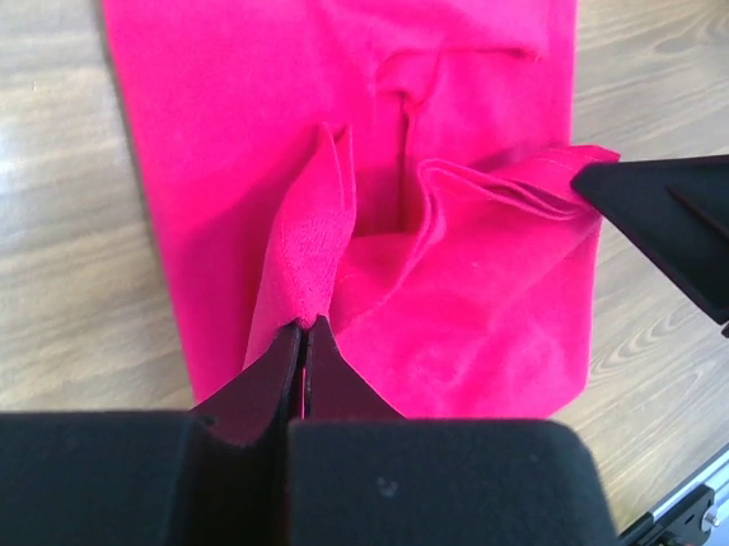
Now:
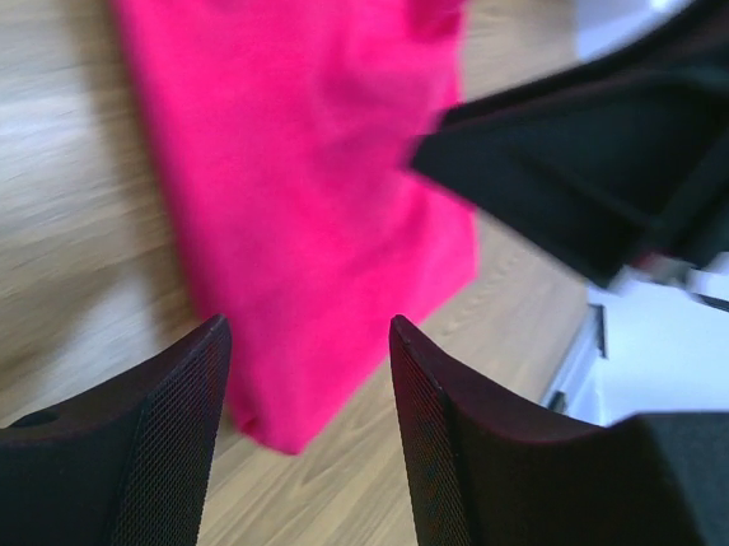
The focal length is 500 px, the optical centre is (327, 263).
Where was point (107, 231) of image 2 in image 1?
[126, 340]
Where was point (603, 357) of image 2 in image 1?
out of view
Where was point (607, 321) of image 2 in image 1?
out of view
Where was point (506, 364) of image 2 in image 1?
[617, 452]
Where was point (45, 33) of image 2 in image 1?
[78, 186]
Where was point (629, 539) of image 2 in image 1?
on the gripper
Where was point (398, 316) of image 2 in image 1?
on the gripper
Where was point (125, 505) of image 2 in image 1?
on the gripper
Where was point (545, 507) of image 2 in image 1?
on the gripper
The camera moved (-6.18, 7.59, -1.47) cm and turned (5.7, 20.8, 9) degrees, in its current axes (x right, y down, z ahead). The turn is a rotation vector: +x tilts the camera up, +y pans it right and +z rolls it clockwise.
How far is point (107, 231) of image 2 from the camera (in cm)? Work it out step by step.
In image 1: (126, 340)
Lens distortion: small
Without the rotation = (126, 340) rotated by (-5.7, -20.8, -9) degrees = (-118, 476)
Disparity in y = 476 - 231 = 245 px
Pixels from centre = 476 - 263 = 213 px
Depth = (focal length · move down - pixels from centre · move ahead) / disparity = (500 · 7.59 - 213 · (-1.47)) / 245 = (3795 - (-313.11)) / 245 = 4108.11 / 245 = 16.8 cm
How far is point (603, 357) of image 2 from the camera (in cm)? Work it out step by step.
In image 1: out of view, so can't triangulate
Estimated depth ≈ 77.8 cm
